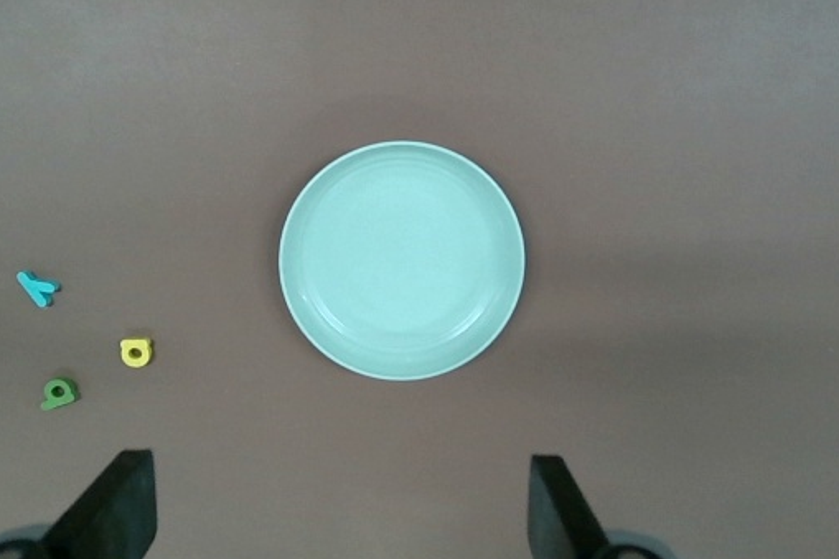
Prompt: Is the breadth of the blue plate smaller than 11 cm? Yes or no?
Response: No.

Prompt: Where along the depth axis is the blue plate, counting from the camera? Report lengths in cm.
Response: 53.3 cm.

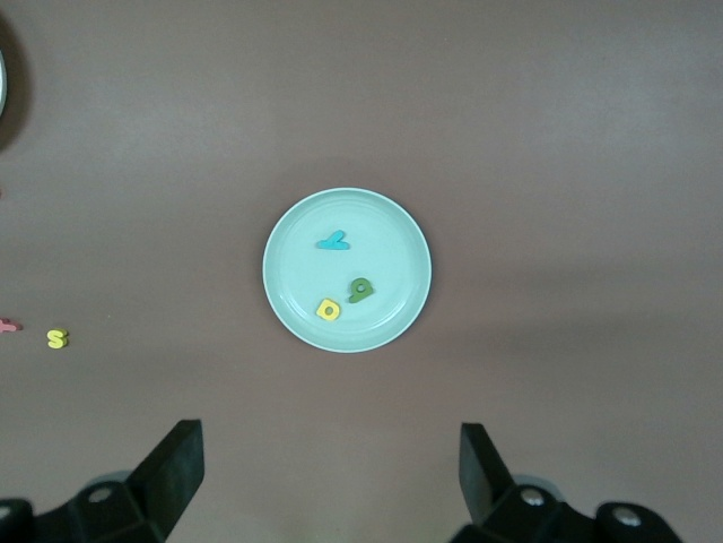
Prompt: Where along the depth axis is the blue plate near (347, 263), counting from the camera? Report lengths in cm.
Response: 53.3 cm.

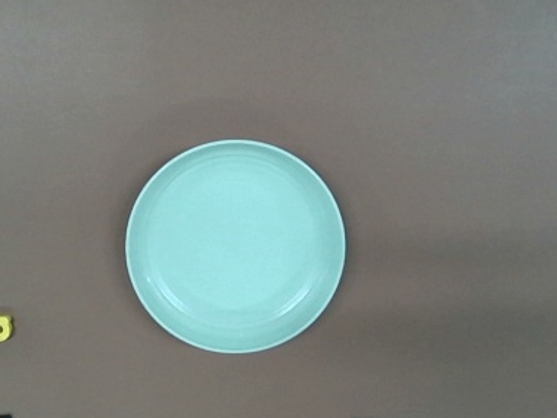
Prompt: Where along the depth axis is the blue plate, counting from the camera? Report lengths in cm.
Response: 53.4 cm.

